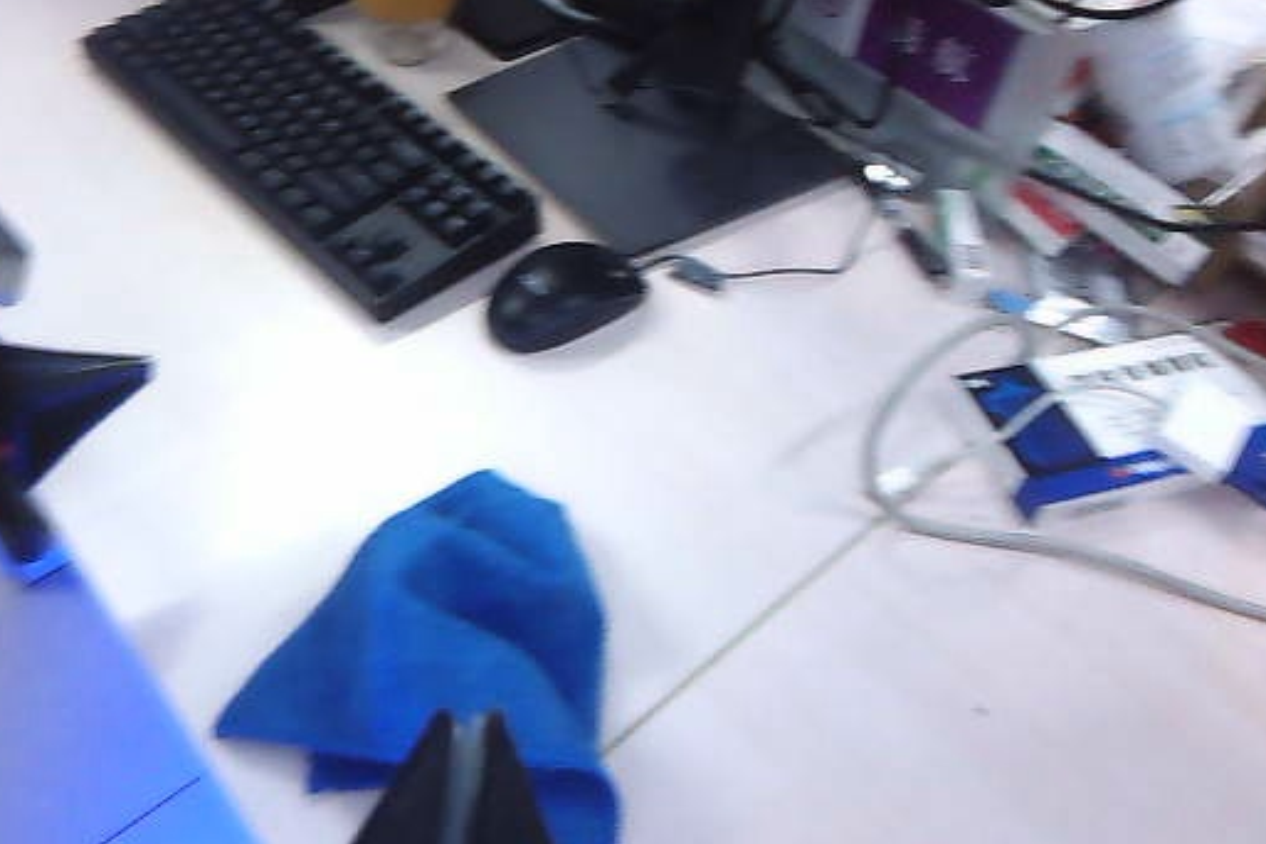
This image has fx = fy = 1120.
**Question:** A slot cut to match the width of the black mouse is used for the keyboard at (383, 196). Is the slot too narrow or too wide for it?
a) too wide b) too narrow
**Answer:** b)

**Question:** If you wanted to hide one of these under the other, which would go underneath, the black mouse or the keyboard at (383, 196)?
a) the keyboard b) the black mouse
**Answer:** b)

**Question:** If the robot kept only the right half of the image, would the keyboard at (383, 196) still be visible?
a) yes b) no
**Answer:** b)

